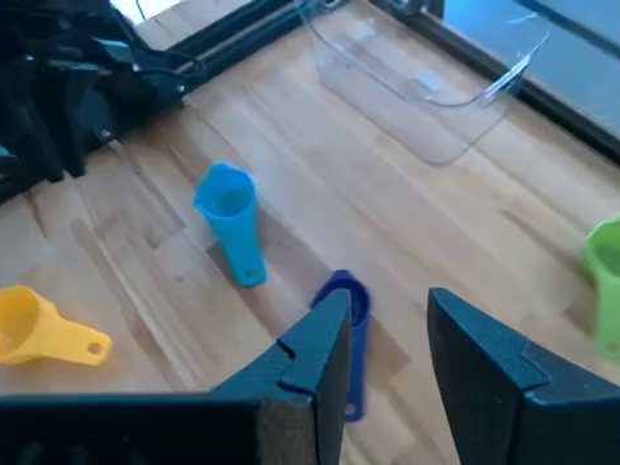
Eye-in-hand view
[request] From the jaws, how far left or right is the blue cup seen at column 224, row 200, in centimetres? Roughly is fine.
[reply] Left by 16 centimetres
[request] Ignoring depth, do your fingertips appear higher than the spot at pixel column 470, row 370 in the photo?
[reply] Yes
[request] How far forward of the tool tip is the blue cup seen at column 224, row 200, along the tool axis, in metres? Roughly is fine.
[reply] Roughly 0.36 metres
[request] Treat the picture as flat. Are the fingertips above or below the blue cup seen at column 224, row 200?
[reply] Below
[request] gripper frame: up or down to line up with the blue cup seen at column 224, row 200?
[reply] Down
